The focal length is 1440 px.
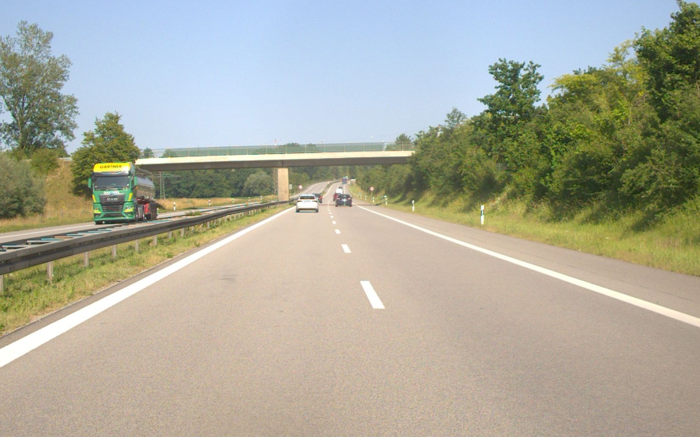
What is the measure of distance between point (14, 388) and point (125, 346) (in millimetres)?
3131

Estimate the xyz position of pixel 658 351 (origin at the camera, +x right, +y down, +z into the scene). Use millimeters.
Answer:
(2959, 1271, 13856)

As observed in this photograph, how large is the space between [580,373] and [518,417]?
245cm

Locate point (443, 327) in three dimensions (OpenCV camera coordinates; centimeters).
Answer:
(105, 122, 1625)

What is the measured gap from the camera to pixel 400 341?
14.6 m

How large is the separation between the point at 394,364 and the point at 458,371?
0.77 m

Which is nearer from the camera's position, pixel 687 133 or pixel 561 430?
pixel 561 430

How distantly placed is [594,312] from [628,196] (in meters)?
37.6

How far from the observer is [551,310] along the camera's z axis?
1863 centimetres

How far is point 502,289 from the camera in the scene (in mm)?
22676

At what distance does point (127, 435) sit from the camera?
896cm

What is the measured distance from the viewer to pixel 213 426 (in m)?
9.27

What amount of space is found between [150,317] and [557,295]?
677 centimetres

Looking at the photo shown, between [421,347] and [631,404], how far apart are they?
4068 millimetres

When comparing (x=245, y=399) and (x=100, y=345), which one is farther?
(x=100, y=345)

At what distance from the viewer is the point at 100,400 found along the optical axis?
10502 mm

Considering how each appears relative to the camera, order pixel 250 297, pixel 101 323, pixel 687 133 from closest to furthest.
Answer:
pixel 101 323, pixel 250 297, pixel 687 133

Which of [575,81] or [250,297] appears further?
[575,81]

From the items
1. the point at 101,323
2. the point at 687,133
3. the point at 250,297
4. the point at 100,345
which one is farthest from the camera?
the point at 687,133

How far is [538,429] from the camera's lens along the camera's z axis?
30.4 feet

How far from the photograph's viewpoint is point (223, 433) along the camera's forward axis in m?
9.11

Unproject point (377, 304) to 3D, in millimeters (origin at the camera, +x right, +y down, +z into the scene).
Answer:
(365, 1145, 19294)

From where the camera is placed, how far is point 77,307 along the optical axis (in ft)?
61.1
